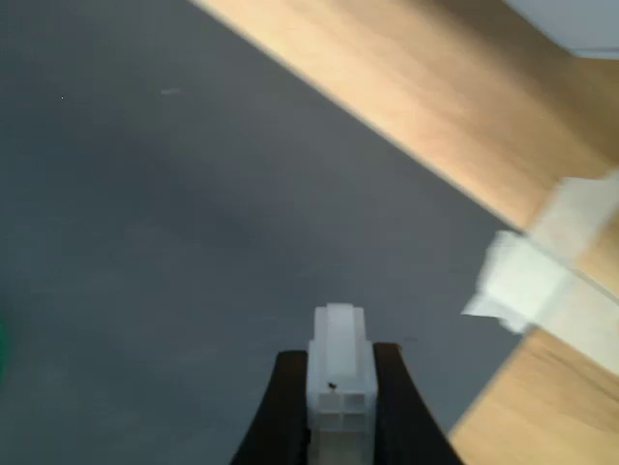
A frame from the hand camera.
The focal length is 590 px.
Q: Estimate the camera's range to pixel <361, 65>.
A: 24cm
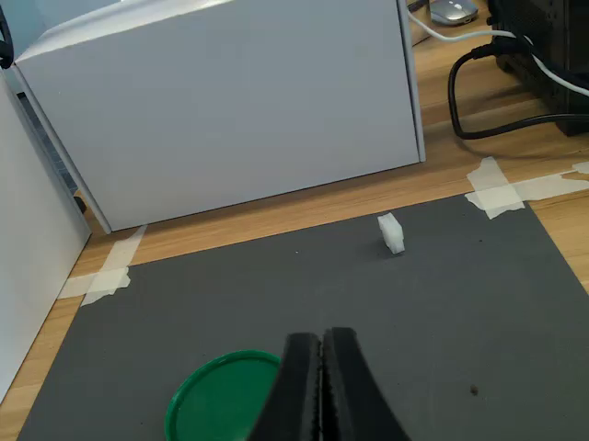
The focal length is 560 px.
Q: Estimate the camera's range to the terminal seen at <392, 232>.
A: 44cm
